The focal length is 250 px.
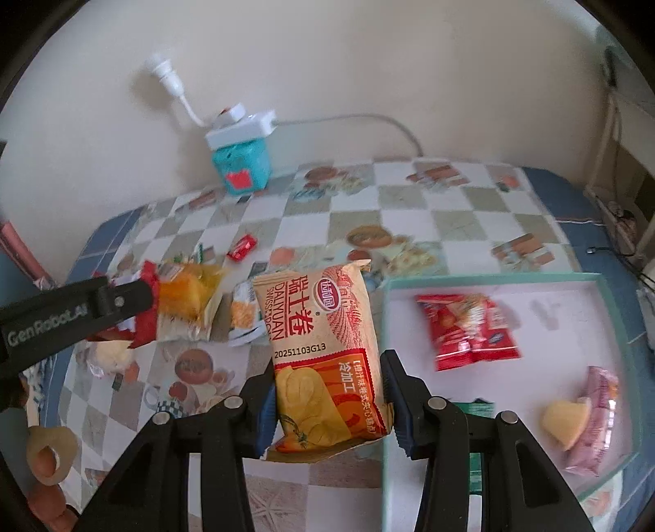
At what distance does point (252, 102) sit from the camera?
31.9 cm

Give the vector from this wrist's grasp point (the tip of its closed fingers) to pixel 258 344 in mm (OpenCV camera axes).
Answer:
(-73, 18, 104)

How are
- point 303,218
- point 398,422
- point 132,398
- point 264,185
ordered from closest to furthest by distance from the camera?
point 398,422 → point 132,398 → point 303,218 → point 264,185

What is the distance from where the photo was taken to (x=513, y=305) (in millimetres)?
211

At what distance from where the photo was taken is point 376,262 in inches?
10.61

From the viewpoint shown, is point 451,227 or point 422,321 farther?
point 451,227

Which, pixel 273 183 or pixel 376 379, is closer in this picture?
pixel 376 379

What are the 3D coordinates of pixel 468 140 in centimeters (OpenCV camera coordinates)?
(25.2, -27.3, 35.7)

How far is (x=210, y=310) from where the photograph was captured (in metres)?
0.240

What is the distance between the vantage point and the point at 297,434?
0.083 m

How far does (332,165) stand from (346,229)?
0.175 m

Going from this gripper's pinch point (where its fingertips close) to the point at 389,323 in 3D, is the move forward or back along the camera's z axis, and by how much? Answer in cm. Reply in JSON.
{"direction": "forward", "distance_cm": 9.1}

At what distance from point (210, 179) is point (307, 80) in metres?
0.278

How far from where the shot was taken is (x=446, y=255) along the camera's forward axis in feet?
0.857

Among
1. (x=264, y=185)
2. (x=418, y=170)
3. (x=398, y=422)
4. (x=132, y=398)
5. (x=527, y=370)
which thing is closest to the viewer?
(x=398, y=422)

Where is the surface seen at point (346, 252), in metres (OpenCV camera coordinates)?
(0.016, -0.041, 0.283)

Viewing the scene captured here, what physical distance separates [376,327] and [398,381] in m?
0.140

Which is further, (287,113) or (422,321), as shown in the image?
(287,113)

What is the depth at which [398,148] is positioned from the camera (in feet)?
1.280

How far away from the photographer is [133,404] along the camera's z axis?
0.202m

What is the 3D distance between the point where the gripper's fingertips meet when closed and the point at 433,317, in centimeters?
11.6

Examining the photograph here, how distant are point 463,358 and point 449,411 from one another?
0.351 feet

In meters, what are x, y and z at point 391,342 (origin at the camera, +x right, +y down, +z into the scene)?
(0.052, 0.047, 0.213)

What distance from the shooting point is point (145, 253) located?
14.07 inches

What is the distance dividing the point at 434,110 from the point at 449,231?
23.7 cm

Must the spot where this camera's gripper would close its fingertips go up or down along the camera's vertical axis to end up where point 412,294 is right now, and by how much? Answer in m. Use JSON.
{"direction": "up", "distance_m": 0.031}

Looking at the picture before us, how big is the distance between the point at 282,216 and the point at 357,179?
0.133 metres
